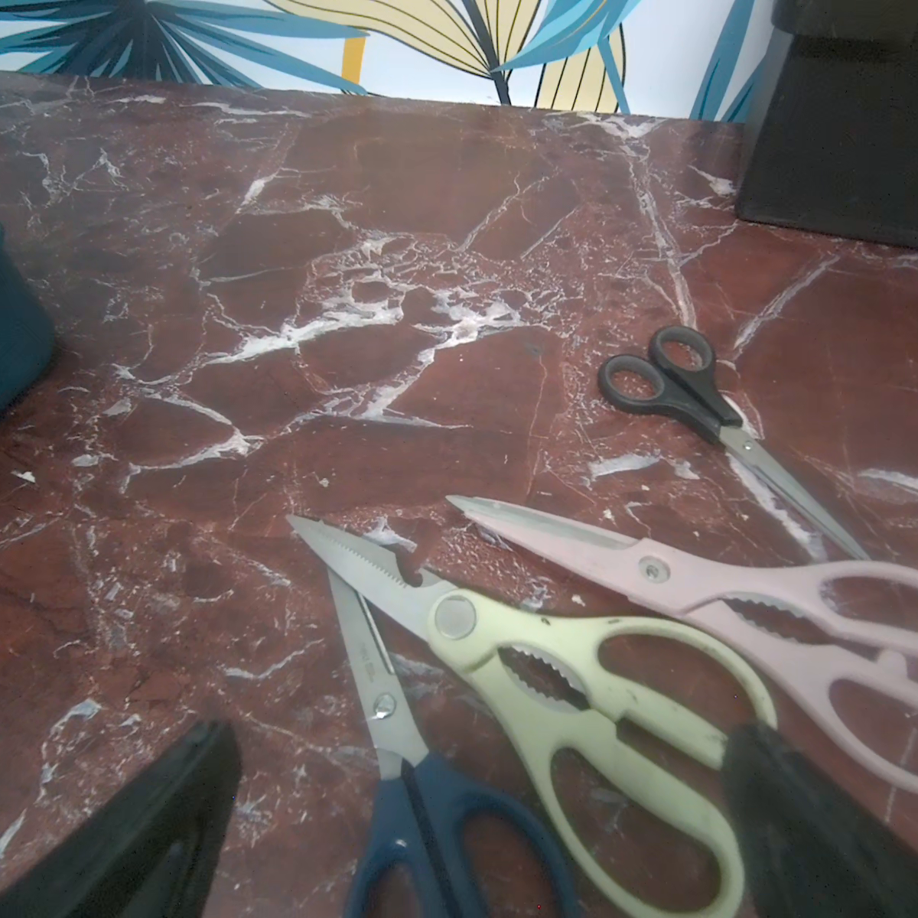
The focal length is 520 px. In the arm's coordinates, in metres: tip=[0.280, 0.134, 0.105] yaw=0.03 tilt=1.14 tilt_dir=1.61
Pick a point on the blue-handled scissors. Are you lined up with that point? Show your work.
Blue-handled scissors: pixel (424, 805)
Going straight down, the gripper lands at: (486, 809)
Offset right in the picture ~ -0.019 m
Offset up in the picture ~ 0.002 m
Picture right, in the arm's axes = (cos(yaw), sin(yaw)) = (cos(0.03), sin(0.03)) = (1.000, 0.030)
Picture up, in the arm's axes = (-sin(yaw), cos(yaw)) = (-0.030, 1.000)
Move = offset right * picture right + offset up * picture up = -0.019 * (1.000, 0.030) + 0.002 * (-0.030, 1.000) = (-0.019, 0.001) m
Goal = tip + move = (0.280, 0.134) + (-0.019, 0.001) = (0.261, 0.135) m
Distance to move = sqrt((-0.019)**2 + 0.001**2) = 0.019 m
Lined up (within 0.02 m)? 0.019 < 0.02, so yes
